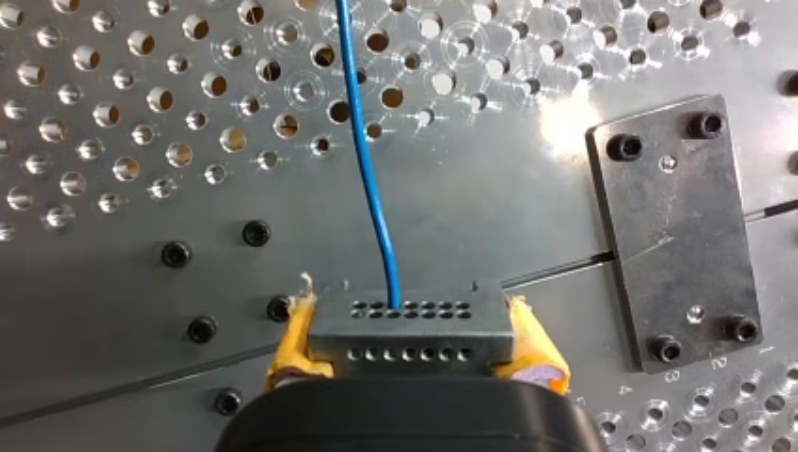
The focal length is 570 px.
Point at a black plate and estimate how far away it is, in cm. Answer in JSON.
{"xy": [674, 230], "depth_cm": 21.6}
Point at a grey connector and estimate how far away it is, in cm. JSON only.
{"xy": [414, 345], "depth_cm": 11.4}
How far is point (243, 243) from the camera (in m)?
0.213
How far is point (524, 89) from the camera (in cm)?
20.9
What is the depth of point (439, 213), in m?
0.215
